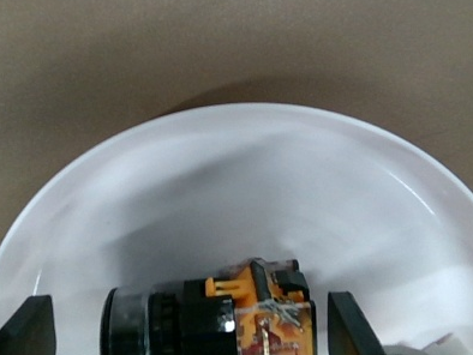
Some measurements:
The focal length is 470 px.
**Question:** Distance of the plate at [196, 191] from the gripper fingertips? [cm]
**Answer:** 4.0 cm.

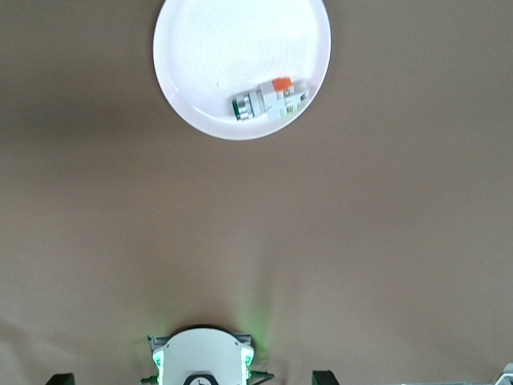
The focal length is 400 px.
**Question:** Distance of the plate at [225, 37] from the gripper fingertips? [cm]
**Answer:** 36.6 cm.

